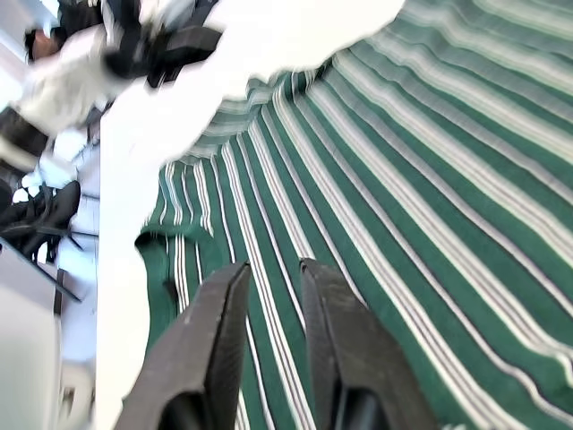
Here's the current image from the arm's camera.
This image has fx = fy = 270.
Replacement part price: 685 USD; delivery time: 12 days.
With the surface at 153,63 as zero, what's the depth of the surface at 240,109 in cm? Round it. 7
I need the actual distance from the surface at 505,21 to the striped cloth located at 430,178, not the on-screen one. Measure in cm. Round it. 16
Is the striped cloth located at 430,178 less than 11 cm from the camera? Return a boolean. false
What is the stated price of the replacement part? 685 USD
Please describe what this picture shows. A dark two-fingered gripper is positioned over a green striped cloth on a white surface, with another robotic arm and other objects blurred in the background.
What's the depth to the surface at 505,21 in cm? Round it. 21
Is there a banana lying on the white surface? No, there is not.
